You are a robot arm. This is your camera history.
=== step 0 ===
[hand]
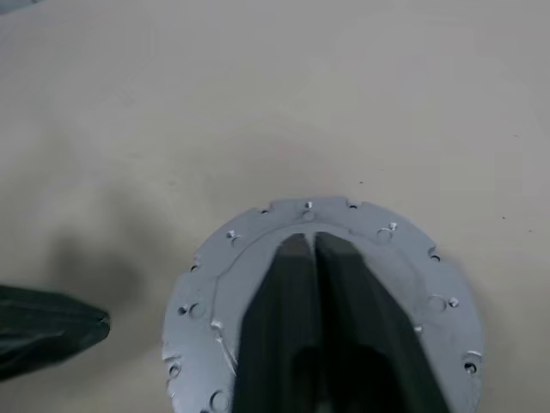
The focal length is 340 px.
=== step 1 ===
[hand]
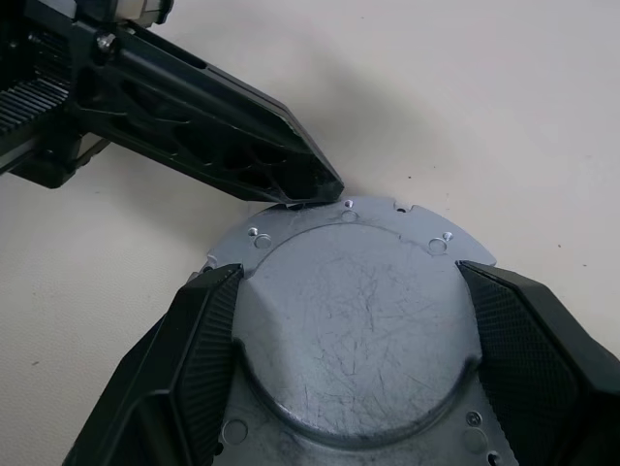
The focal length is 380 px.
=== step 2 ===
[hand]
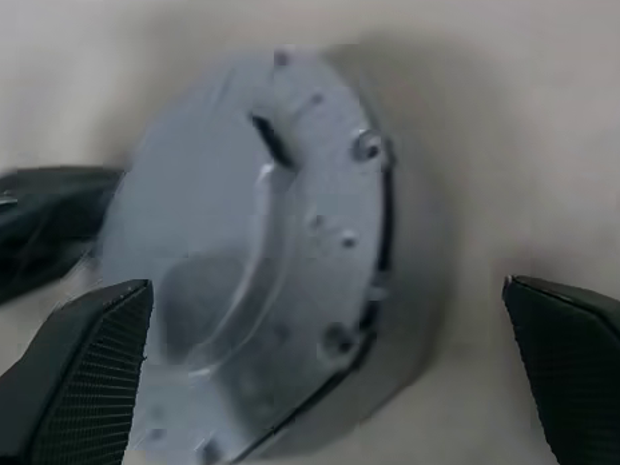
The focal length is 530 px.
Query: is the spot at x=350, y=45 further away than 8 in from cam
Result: No.
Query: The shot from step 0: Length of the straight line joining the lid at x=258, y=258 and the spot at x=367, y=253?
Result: 1.3 in.
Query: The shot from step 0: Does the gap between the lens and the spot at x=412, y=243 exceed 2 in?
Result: Yes.
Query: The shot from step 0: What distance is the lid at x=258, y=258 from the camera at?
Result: 4.0 in.
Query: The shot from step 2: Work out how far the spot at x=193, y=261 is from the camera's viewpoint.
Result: 4.2 in.
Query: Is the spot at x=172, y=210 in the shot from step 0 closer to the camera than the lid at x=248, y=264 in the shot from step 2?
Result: No.
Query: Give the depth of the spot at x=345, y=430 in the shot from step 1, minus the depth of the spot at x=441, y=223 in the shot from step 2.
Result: -1.6 in.
